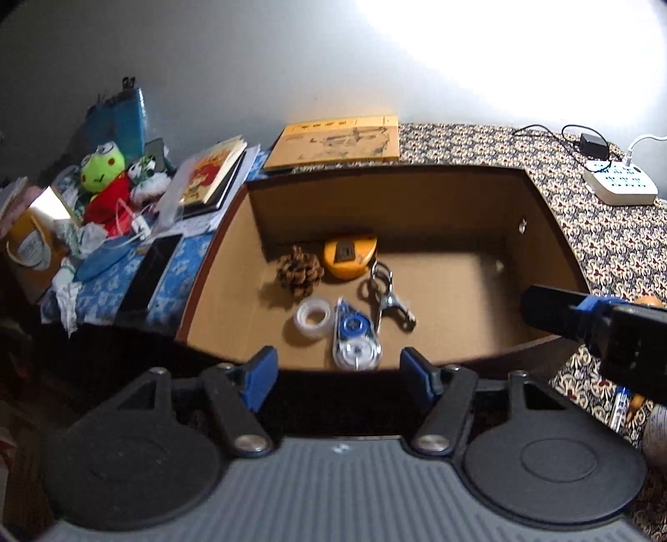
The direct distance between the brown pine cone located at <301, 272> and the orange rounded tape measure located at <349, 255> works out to 2.3 in.
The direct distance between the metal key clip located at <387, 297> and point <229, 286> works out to 6.3 in.
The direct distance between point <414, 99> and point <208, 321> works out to 22.7 in.
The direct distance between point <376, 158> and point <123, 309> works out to 18.9 in.
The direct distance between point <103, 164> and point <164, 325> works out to 18.6 in.
